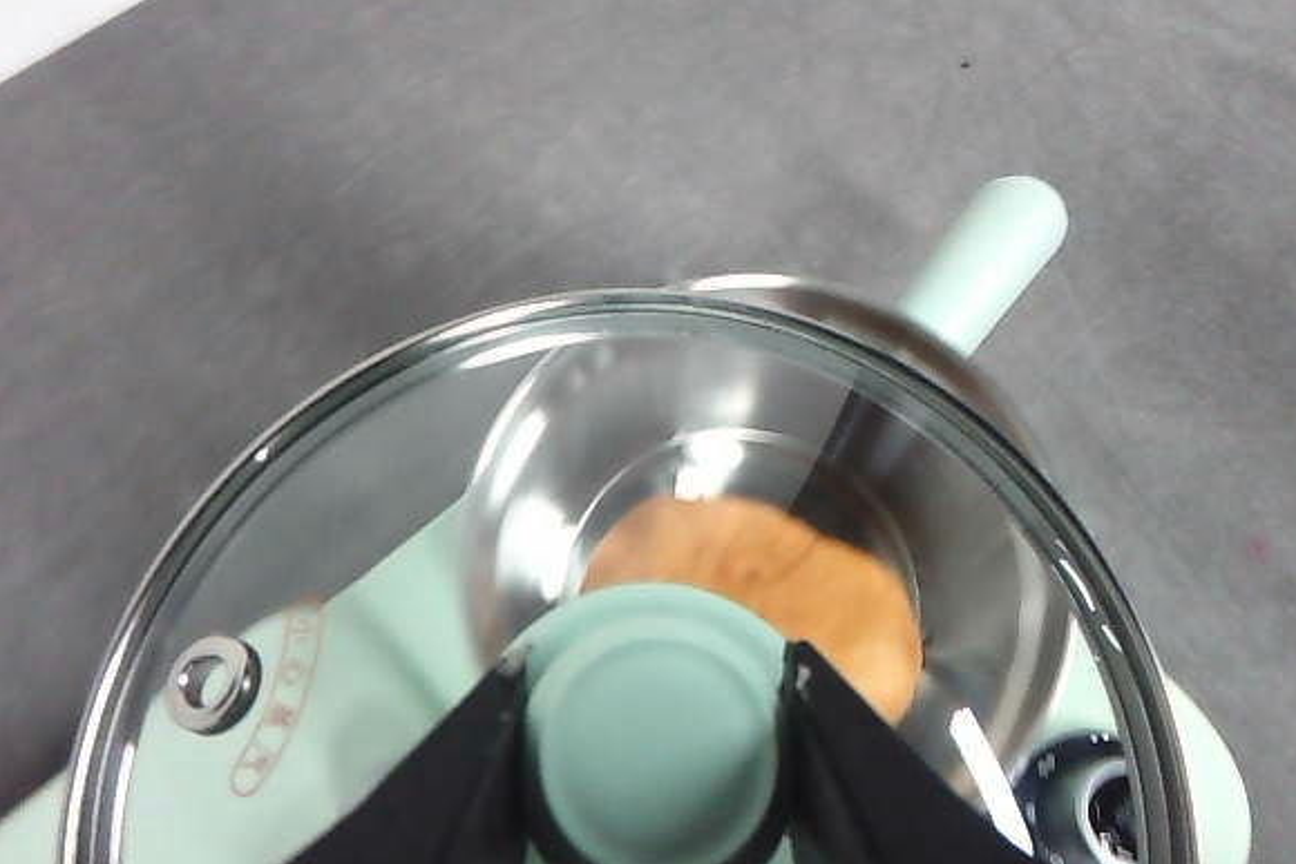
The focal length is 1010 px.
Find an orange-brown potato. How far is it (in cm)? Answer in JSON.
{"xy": [785, 581], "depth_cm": 17.6}
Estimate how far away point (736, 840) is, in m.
0.10
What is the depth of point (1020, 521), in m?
0.16
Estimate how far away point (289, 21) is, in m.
0.49
